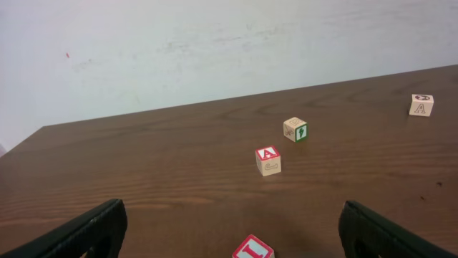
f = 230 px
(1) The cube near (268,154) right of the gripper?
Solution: Yep.
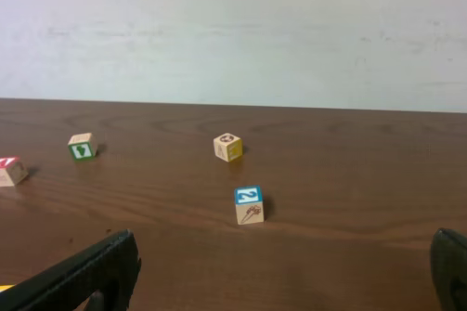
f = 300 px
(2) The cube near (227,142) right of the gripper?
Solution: Nope.
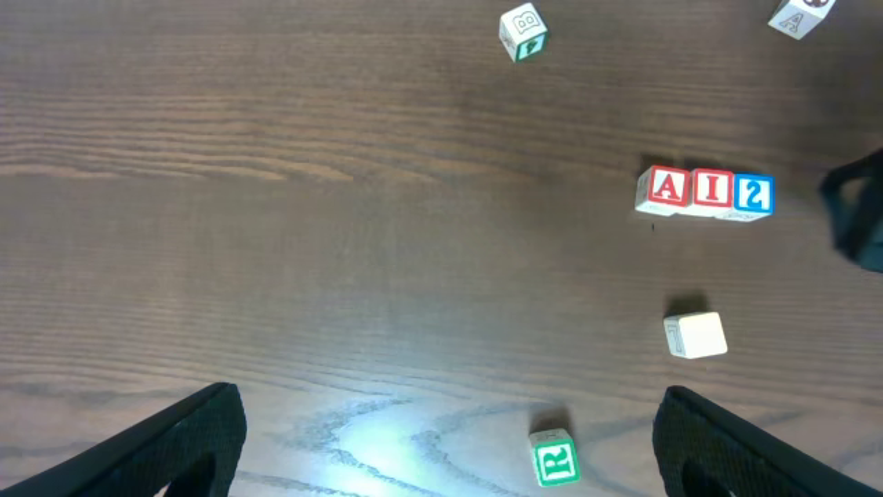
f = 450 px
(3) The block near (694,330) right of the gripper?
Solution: Yep.
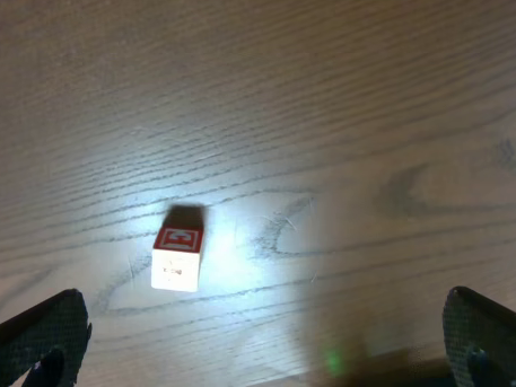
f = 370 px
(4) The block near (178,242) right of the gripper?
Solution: Nope.
